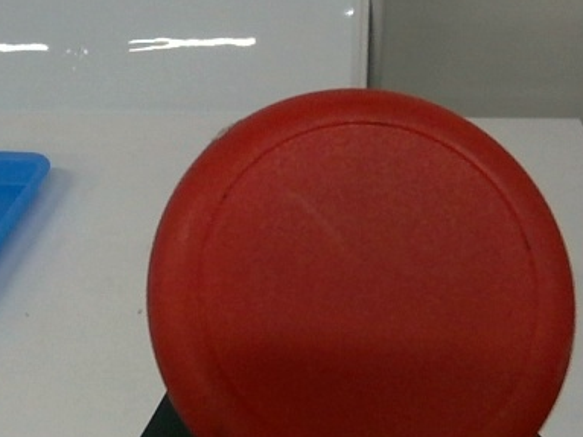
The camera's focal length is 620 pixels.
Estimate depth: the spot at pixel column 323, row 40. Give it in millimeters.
758
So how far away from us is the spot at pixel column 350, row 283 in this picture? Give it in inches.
2.5
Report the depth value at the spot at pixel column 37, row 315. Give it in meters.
0.520
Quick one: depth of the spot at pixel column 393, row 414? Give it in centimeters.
6.2
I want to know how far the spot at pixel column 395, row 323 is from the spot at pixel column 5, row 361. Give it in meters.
0.499
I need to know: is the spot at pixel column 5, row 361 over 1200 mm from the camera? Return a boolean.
False
